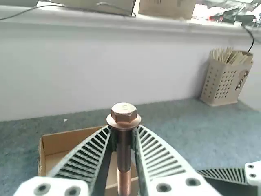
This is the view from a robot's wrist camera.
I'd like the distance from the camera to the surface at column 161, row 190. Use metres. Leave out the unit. 0.075
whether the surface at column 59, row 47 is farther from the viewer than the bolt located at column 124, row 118 Yep
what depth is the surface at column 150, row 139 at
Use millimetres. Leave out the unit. 109
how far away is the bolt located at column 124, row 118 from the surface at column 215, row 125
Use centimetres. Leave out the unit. 52.0
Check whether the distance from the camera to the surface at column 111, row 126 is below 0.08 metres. Nope
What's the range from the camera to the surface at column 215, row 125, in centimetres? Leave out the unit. 56.1
